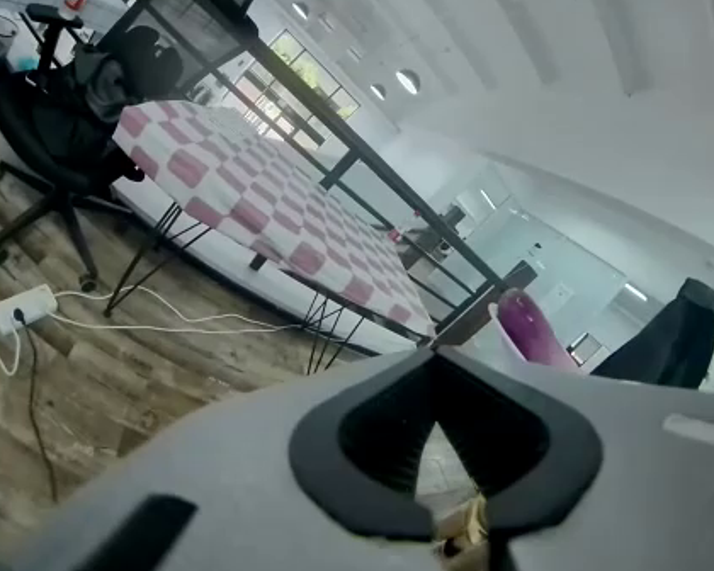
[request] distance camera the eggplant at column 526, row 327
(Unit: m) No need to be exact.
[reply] 0.2 m
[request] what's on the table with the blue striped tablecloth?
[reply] the tablecloth is actually pink and white checkered
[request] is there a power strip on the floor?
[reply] yes, a white one on the left
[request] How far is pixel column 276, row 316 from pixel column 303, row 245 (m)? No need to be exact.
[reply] 1.0 m
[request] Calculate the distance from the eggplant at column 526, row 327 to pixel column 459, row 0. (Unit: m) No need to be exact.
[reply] 4.8 m
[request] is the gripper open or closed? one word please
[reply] closed
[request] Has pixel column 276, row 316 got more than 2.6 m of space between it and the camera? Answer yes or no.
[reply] no
